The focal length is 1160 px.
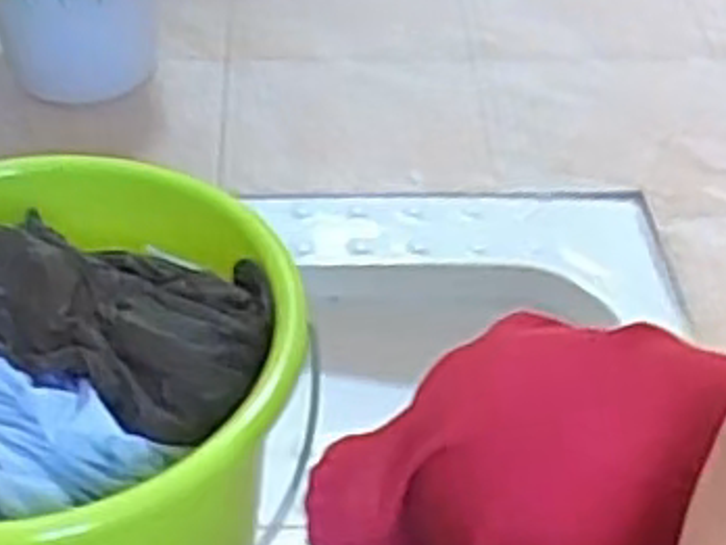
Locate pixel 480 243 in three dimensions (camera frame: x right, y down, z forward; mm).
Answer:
(119, -30, 1190)

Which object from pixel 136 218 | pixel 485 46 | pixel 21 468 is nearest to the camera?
pixel 21 468

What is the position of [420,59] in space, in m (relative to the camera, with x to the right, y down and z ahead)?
(0.069, -0.258, 1.419)

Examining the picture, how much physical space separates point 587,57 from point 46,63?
2.125 feet

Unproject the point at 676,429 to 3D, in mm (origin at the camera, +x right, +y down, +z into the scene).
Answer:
(104, 52, 392)

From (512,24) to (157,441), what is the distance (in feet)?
3.187

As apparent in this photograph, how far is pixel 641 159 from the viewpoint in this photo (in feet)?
4.202

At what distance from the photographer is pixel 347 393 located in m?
1.160

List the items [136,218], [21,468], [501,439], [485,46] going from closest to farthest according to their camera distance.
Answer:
[501,439]
[21,468]
[136,218]
[485,46]

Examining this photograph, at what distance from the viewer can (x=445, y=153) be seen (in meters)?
1.288

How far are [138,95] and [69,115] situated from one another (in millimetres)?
82

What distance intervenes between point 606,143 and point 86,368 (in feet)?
2.631

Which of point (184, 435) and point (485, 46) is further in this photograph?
point (485, 46)

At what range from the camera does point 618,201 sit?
1250 millimetres

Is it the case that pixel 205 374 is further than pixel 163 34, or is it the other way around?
pixel 163 34

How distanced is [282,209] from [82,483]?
622 millimetres

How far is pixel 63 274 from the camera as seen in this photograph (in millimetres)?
661

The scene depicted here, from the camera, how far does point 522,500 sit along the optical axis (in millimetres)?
394

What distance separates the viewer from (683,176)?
4.179 ft

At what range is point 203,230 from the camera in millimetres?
739

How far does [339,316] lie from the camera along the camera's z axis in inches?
45.61

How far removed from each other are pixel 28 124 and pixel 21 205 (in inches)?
22.17

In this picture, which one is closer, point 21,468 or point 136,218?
point 21,468
